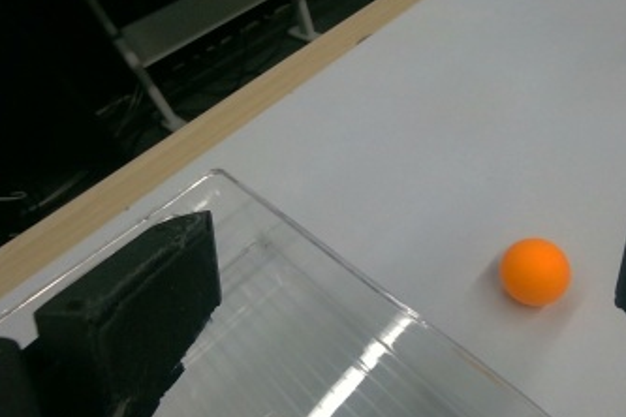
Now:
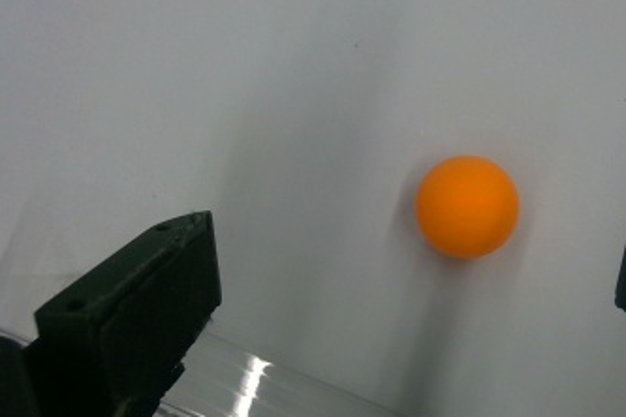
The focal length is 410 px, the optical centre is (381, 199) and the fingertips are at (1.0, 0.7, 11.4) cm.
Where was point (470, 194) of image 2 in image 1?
[539, 257]
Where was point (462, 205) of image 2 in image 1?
[532, 261]
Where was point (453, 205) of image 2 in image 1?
[526, 260]
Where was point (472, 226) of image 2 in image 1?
[536, 276]
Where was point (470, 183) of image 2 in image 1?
[540, 251]
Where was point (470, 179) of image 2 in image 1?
[540, 250]
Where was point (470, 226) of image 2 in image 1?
[535, 275]
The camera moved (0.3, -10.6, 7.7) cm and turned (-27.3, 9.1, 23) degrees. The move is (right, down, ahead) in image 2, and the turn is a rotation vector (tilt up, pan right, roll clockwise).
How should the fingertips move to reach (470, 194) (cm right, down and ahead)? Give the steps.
Same point in image 1: (539, 257)
Lens distortion: small
Corrected for the turn = (539, 257) rotated by (27.3, -9.1, -23) degrees = (448, 5)
Parallax in y = 5 - 194 = -189 px
Pixels from centre = 5 - 199 = -194 px
Depth = (focal length * move down - pixels from centre * move ahead) / parallax = (410 * (-10.6) - (-194) * 7.7) / (-189) = (-4346 - (-1493.8)) / (-189) = -2852.2 / (-189) = 15.1 cm
Right of the camera = (x - centre x) * depth / focal length = (470 - 381) * 15.1 / 410 = 3.3 cm
Down from the camera = (y - centre y) * depth / focal length = (194 - 199) * 15.1 / 410 = -0.2 cm
Offset = (right, down, depth) - fingertips = (3.3, -0.2, 15.1) - (1.0, 0.7, 11.4) = (2.3, -0.9, 3.7) cm
Is that point where the fingertips would close? no
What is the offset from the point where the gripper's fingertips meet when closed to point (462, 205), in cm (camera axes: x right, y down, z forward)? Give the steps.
Same point in image 1: (532, 261)
Lens distortion: small
Corrected for the turn = (532, 261) rotated by (27.3, -9.1, -23) degrees = (443, 12)
Parallax in y = 12 - 205 = -193 px
Pixels from centre = 12 - 199 = -187 px
Depth = (focal length * move down - pixels from centre * move ahead) / parallax = (410 * (-10.6) - (-187) * 7.7) / (-193) = (-4346 - (-1439.9)) / (-193) = -2906.1 / (-193) = 15.1 cm
Right of the camera = (x - centre x) * depth / focal length = (462 - 381) * 15.1 / 410 = 3.0 cm
Down from the camera = (y - centre y) * depth / focal length = (205 - 199) * 15.1 / 410 = 0.2 cm
Offset = (right, down, depth) - fingertips = (3.0, 0.2, 15.1) - (1.0, 0.7, 11.4) = (2.0, -0.5, 3.7) cm
Is that point where the fingertips would close? no
